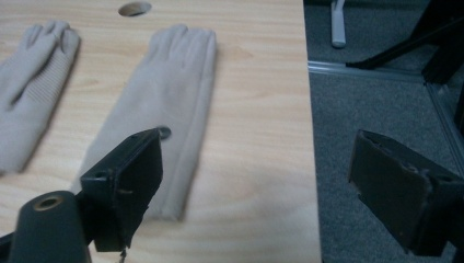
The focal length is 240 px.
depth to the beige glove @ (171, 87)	22.5 cm
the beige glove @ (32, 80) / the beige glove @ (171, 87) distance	15.0 cm
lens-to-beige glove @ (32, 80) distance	24.4 cm
